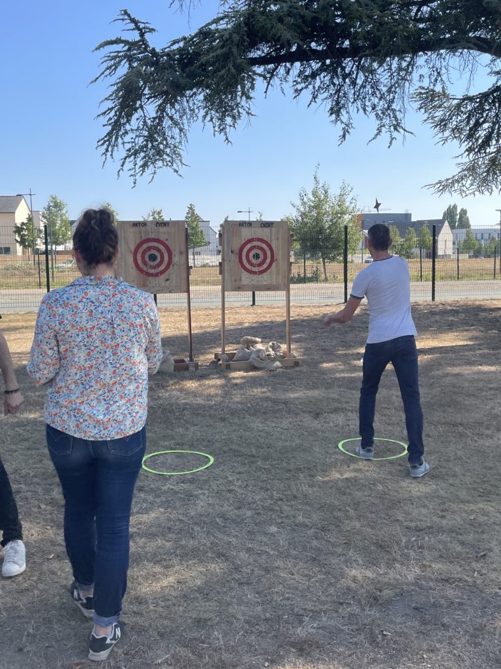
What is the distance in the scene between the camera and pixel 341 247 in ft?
64.3

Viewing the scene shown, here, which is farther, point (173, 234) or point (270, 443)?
point (173, 234)

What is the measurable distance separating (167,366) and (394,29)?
649cm

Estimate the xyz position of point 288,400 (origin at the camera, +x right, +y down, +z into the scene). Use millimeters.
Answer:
(434, 759, 6758)

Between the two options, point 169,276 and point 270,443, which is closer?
point 270,443

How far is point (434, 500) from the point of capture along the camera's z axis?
401 cm

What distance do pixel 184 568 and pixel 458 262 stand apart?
27478 millimetres

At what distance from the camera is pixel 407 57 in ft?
33.5

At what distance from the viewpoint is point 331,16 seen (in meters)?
9.54

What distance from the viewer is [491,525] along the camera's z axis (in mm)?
3631

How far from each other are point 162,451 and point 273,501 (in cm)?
142

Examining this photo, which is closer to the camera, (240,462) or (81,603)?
(81,603)

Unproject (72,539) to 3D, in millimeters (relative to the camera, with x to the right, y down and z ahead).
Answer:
(-794, 916, 2607)

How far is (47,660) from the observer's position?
247 cm

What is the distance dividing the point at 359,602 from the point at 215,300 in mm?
16586

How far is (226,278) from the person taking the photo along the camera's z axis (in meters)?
8.64

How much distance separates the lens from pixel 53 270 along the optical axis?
76.1 feet

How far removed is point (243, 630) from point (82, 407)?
129 centimetres

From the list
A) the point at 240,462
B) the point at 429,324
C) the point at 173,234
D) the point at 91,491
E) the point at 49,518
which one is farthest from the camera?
the point at 429,324

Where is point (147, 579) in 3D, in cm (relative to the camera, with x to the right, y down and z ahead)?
(-54, 129, 307)

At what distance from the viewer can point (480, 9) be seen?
9.38m

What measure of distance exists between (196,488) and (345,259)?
13505 mm

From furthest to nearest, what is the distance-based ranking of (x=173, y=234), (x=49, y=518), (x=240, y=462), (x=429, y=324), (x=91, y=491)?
(x=429, y=324), (x=173, y=234), (x=240, y=462), (x=49, y=518), (x=91, y=491)
